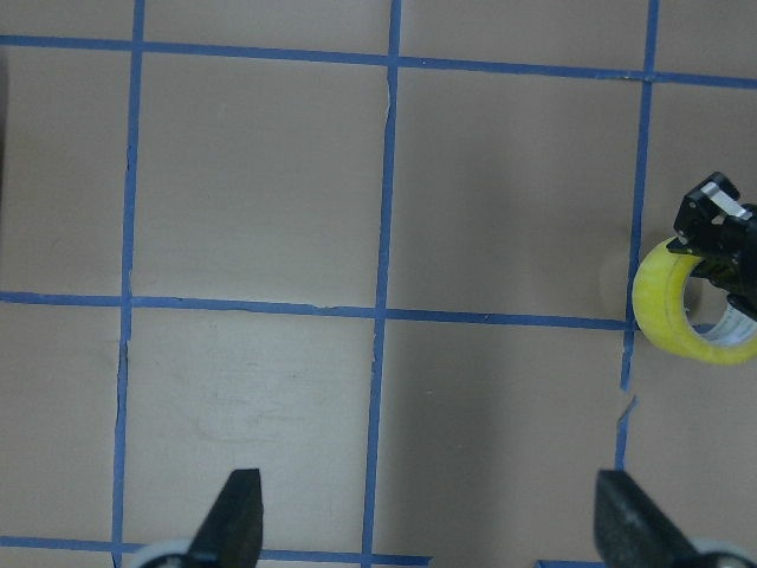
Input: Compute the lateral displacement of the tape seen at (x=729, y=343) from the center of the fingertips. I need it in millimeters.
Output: right by 276 mm
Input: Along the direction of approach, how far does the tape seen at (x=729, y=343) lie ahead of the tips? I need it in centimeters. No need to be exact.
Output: 29 cm
